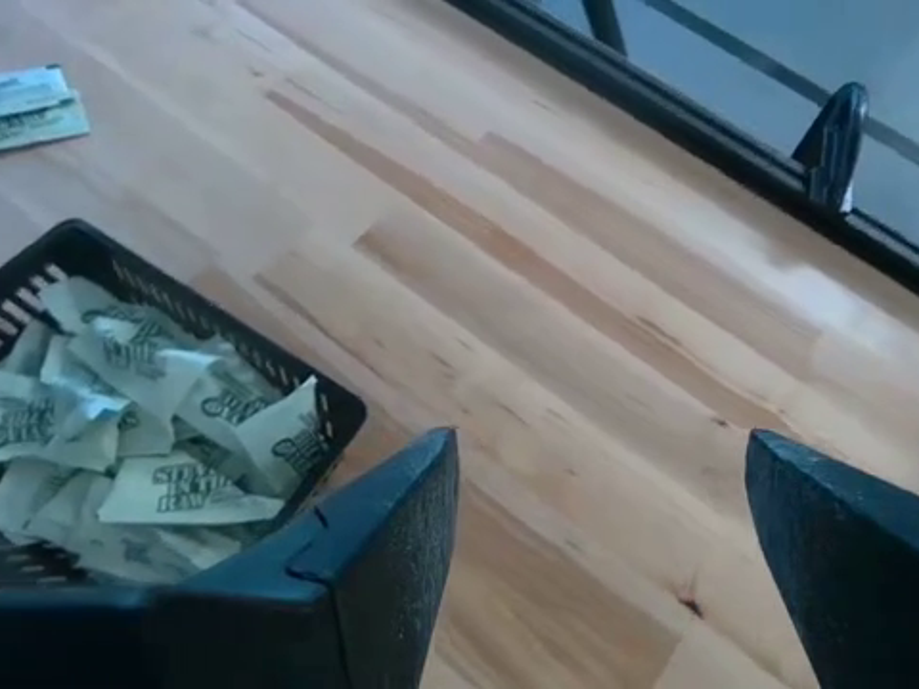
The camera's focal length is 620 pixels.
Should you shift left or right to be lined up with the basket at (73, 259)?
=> left
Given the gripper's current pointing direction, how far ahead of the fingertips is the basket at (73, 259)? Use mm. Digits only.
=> 158
